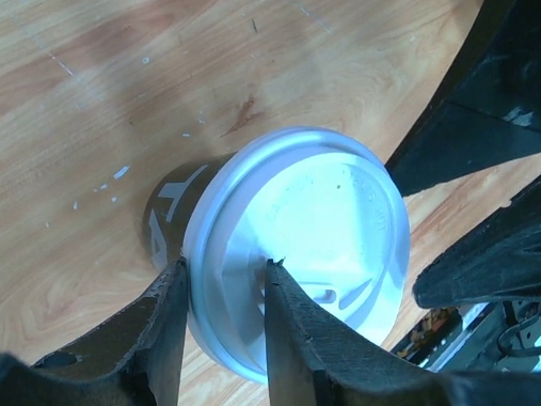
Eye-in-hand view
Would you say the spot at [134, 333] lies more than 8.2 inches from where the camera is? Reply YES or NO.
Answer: NO
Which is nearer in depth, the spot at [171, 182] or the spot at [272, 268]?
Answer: the spot at [272, 268]
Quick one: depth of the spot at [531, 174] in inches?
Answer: around 16.5 inches
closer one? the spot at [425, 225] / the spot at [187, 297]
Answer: the spot at [187, 297]
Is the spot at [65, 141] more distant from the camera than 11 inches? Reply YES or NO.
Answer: NO
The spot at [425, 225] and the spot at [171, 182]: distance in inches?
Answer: around 7.9 inches
